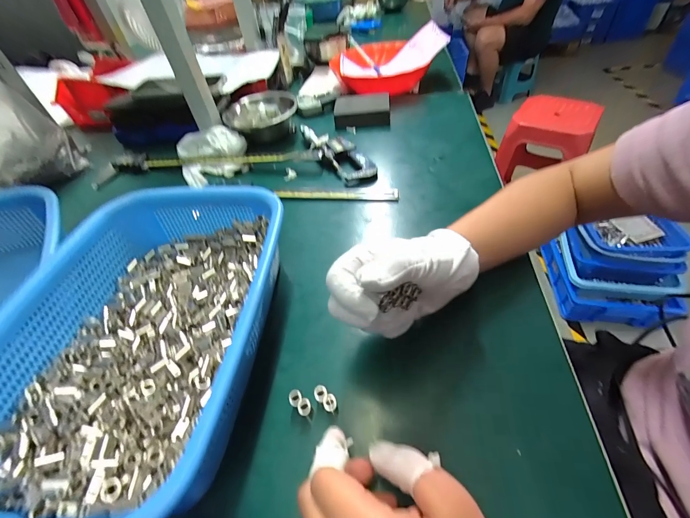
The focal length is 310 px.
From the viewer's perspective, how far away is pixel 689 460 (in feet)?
0.778

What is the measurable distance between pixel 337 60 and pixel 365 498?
2.850 ft

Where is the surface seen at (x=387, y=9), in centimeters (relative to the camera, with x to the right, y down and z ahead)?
(20.0, -116.9, 146.1)

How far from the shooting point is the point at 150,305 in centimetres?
30.8

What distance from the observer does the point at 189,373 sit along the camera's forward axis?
24.3cm

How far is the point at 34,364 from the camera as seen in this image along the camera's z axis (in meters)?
0.265

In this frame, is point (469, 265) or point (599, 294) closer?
point (469, 265)

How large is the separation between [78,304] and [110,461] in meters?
0.175

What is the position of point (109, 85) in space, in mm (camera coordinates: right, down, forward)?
(-479, -354, 637)

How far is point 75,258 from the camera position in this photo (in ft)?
1.006

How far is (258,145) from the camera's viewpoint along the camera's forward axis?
0.561m

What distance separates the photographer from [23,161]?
20.90 inches

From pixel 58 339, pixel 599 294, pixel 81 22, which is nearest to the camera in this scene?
pixel 58 339

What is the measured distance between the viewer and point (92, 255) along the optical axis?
1.047ft

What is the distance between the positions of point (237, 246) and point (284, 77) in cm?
60.2

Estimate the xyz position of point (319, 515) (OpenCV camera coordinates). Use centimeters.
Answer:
(-1.3, 12.7, 15.5)

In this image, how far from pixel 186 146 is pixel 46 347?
0.372m

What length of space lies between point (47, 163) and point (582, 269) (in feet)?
4.874

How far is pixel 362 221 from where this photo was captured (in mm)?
383

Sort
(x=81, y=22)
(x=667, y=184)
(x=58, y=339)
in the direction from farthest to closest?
(x=81, y=22)
(x=58, y=339)
(x=667, y=184)

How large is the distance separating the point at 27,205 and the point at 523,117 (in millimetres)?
1557

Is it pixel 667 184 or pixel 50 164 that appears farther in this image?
pixel 50 164
